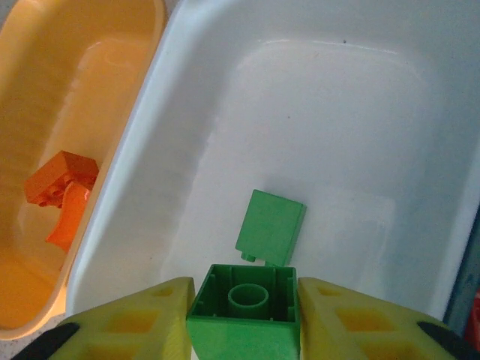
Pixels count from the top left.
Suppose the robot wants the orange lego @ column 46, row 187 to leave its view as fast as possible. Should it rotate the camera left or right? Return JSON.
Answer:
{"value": "right"}
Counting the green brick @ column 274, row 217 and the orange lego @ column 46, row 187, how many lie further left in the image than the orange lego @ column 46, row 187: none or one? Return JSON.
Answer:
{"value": "none"}
